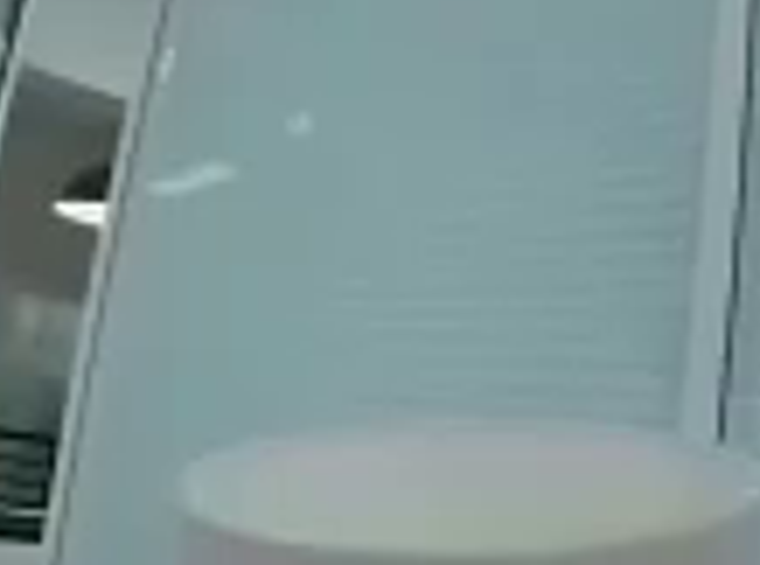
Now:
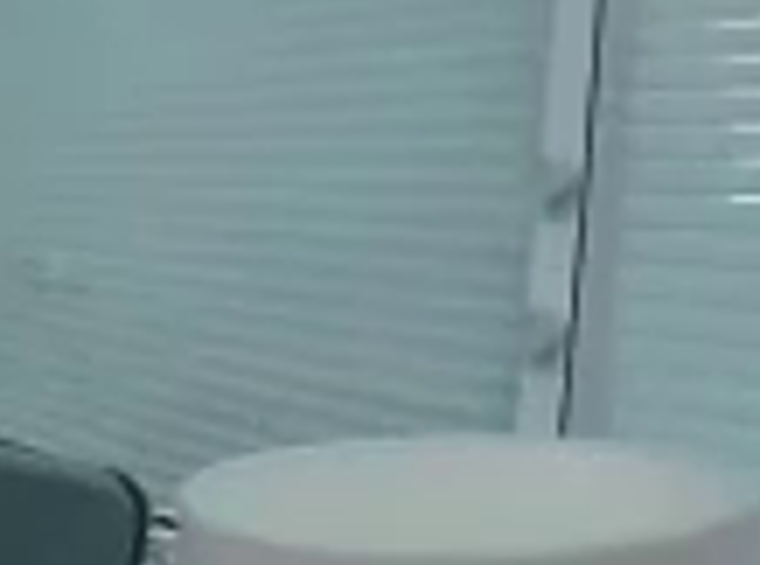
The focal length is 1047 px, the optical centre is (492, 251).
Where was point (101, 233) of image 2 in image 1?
out of view
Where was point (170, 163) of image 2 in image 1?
hidden
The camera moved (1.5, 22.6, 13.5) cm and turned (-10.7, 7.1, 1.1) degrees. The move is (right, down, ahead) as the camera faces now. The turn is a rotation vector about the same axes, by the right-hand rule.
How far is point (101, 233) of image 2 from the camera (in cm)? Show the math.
Match in image 1: out of view, so can't triangulate
Estimated depth ≈ 112.7 cm
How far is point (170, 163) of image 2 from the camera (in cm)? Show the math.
Match in image 1: hidden, so can't triangulate
Estimated depth ≈ 103.6 cm
